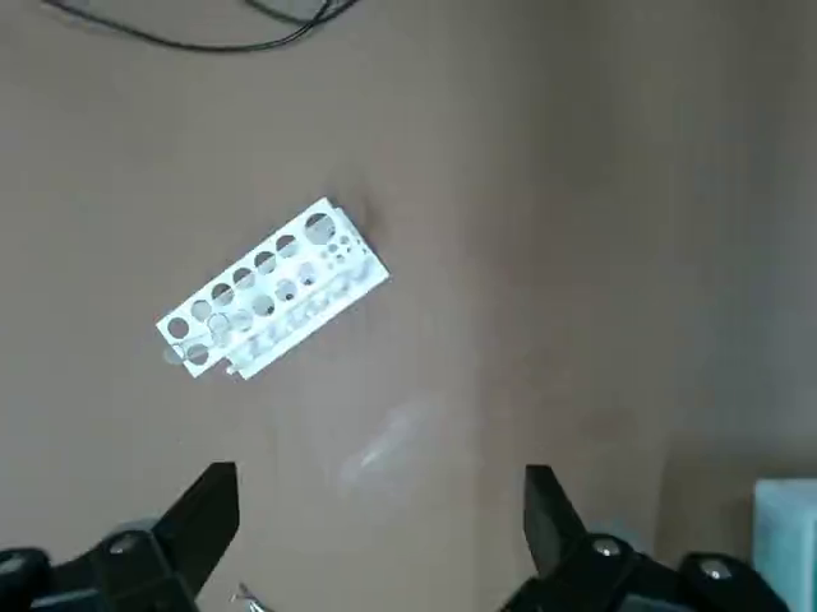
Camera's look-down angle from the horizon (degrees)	84°
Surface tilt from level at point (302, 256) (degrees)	1°
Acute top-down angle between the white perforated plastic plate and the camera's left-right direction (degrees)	36°
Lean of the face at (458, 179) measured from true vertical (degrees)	90°
